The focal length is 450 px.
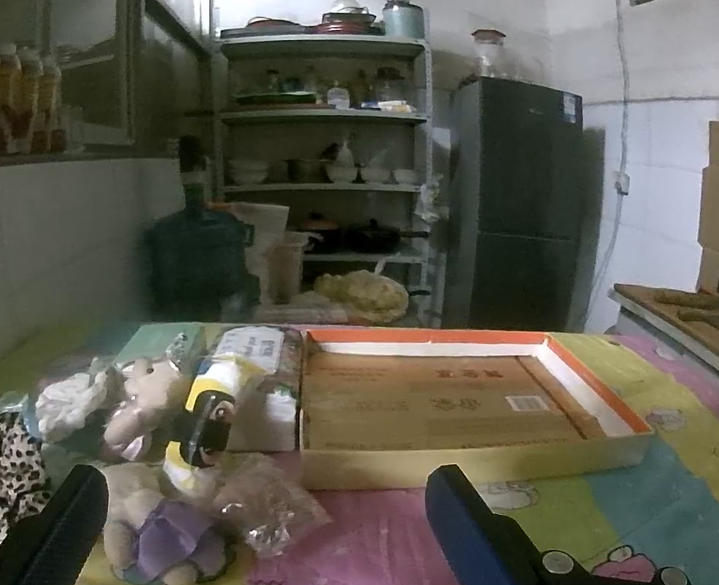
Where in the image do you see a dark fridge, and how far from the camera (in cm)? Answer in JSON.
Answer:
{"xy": [521, 206], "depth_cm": 201.0}

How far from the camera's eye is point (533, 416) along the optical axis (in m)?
0.397

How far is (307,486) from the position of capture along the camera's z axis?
0.284 metres

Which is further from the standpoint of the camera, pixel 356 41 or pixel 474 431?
pixel 356 41

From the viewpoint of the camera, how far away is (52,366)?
17.27 inches

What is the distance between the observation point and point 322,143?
2233mm

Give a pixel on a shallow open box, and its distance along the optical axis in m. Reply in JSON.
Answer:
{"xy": [469, 403], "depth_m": 0.416}

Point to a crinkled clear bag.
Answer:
(273, 505)

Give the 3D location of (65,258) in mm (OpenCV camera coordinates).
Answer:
(-505, -73, 662)

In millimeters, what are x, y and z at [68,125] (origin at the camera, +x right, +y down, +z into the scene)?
(-502, -324, 650)

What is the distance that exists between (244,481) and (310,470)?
0.049 metres

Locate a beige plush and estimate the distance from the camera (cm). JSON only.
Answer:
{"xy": [163, 534], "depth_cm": 20.1}

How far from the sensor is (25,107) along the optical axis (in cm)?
50.3

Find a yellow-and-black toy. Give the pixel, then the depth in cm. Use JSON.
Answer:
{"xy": [207, 424], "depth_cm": 26.7}

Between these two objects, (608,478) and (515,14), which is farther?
(515,14)

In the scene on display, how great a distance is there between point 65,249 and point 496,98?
1.816 m

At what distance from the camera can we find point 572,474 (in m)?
0.310

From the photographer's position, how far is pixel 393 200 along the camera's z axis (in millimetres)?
2341

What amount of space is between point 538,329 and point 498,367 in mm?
1911

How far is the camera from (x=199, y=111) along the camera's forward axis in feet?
6.376

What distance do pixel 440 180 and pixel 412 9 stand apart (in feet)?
2.842

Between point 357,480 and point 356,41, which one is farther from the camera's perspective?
point 356,41
